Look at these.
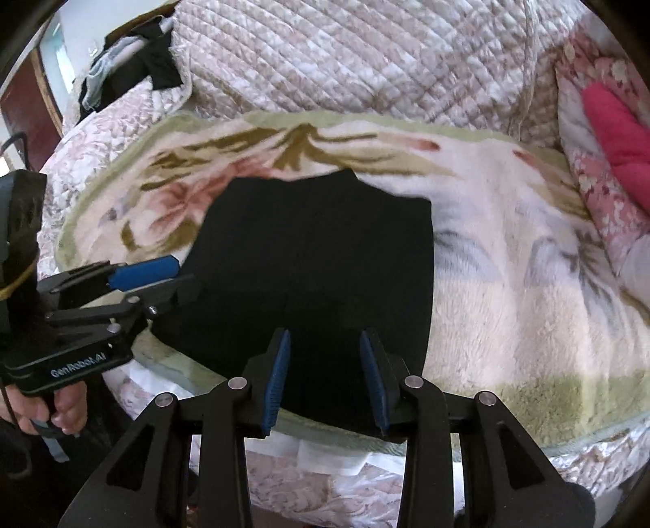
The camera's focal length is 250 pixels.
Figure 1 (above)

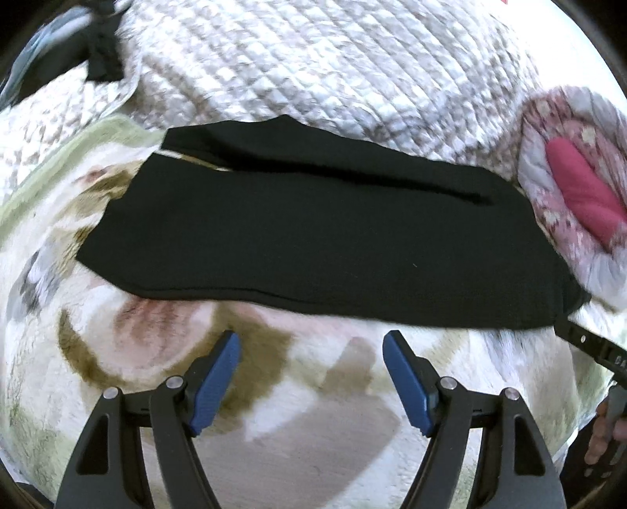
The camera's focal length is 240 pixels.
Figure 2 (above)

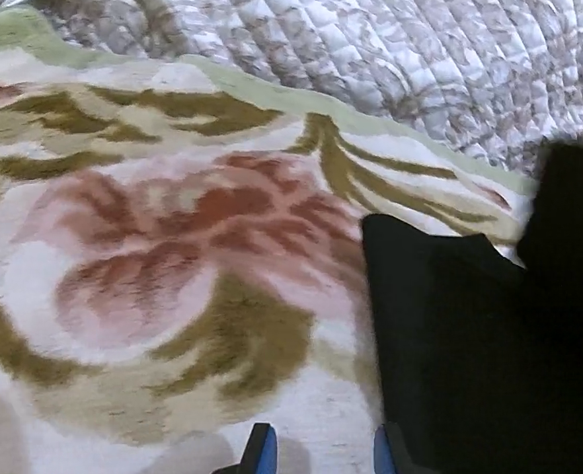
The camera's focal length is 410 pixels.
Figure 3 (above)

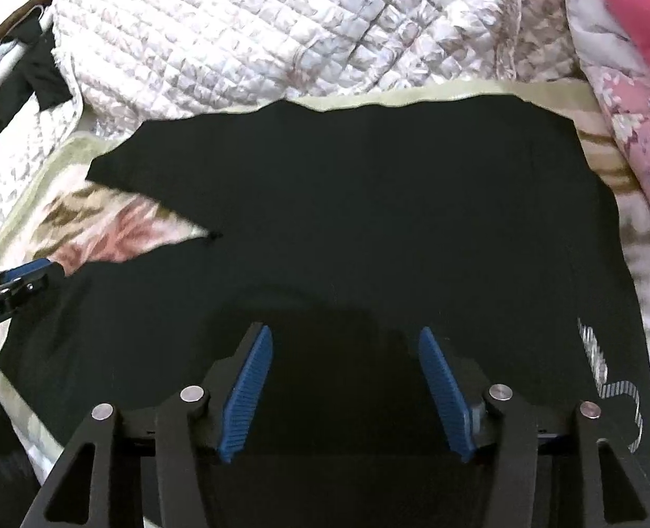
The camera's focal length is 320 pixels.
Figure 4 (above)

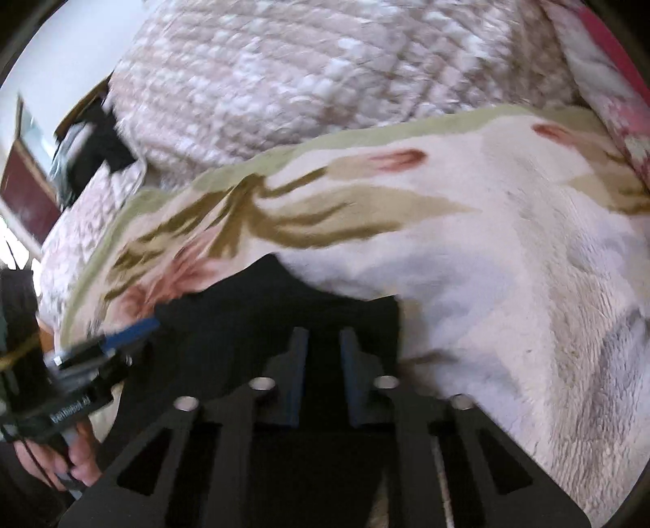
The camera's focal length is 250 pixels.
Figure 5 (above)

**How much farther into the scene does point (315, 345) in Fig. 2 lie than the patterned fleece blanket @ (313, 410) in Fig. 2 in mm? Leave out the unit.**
23

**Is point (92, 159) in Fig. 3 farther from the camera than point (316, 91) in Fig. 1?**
Nope

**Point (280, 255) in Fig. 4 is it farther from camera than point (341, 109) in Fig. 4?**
Nope

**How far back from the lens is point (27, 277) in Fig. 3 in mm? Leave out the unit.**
155

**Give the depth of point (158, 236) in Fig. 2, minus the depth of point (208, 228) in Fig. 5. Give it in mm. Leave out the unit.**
-131

